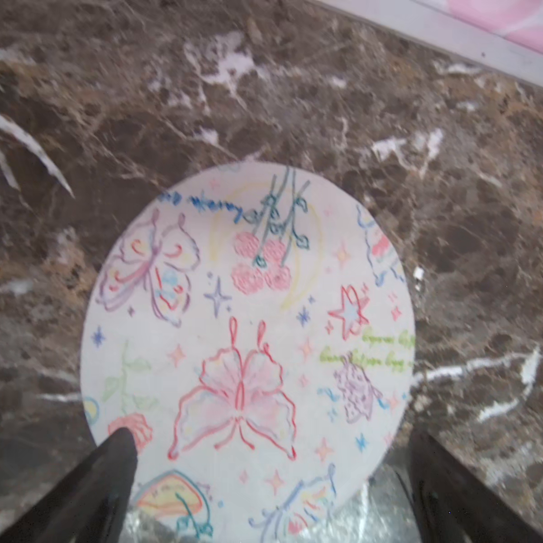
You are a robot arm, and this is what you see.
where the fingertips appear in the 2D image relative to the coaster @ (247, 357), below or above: below
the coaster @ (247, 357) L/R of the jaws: left
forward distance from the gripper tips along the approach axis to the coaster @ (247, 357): 5.7cm
